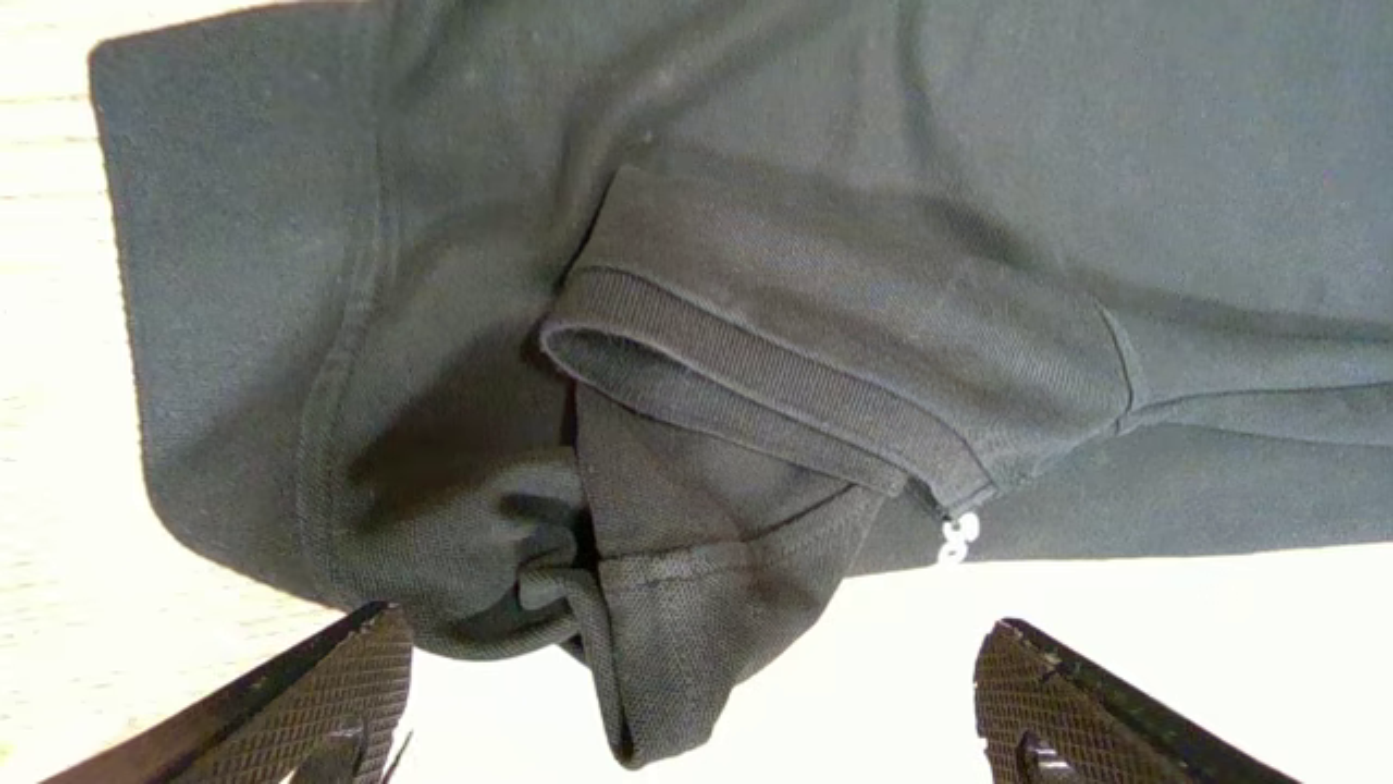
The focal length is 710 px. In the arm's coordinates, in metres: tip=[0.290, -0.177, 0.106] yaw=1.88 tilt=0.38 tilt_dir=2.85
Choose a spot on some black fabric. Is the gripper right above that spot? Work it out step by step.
Black fabric: at (501, 247)
Where the gripper would land: (619, 474)
Error right in the image ≈ -0.029 m
Error up in the image ≈ 0.058 m
Image right, in the arm's axes = (cos(yaw), sin(yaw)) = (cos(1.88), sin(1.88)) = (-0.304, 0.953)
Image up, in the arm's axes = (-sin(yaw), cos(yaw)) = (-0.953, -0.304)
Move = error right × image right + error up × image up = -0.029 × (-0.304, 0.953) + 0.058 × (-0.953, -0.304) = (-0.046, -0.045) m
Target = tip + move = (0.290, -0.177) + (-0.046, -0.045) = (0.244, -0.222) m
Length of the move = √((-0.046)² + (-0.045)²) = 0.064 m
Lined up (within 0.02 m)? 0.064 ≥ 0.02, so no
